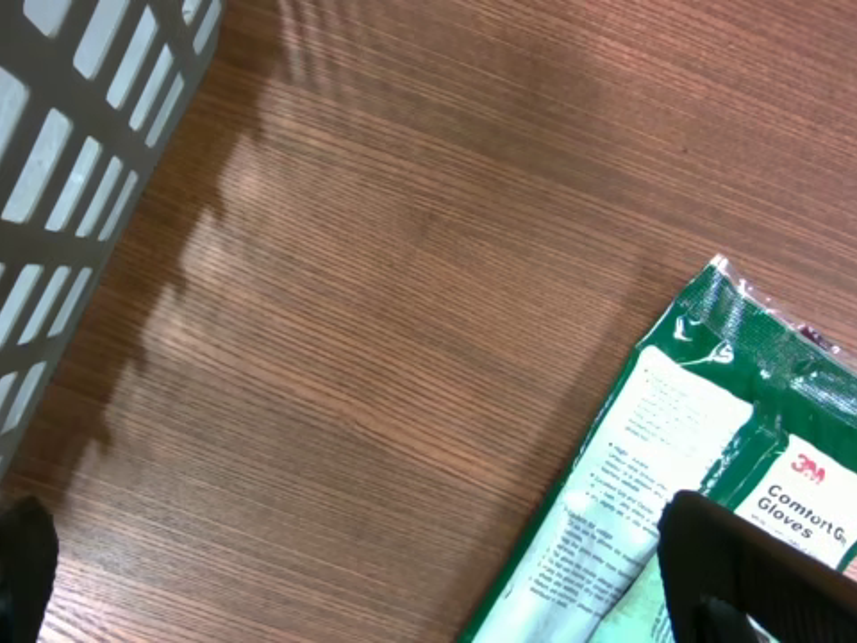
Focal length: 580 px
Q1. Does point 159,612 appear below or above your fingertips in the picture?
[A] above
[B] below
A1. B

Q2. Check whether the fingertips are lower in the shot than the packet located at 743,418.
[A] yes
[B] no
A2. A

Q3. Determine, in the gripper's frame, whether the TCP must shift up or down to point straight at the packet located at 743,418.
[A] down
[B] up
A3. A

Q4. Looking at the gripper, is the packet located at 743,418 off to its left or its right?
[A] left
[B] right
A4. B

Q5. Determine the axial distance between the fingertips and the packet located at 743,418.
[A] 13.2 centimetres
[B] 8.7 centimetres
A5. A

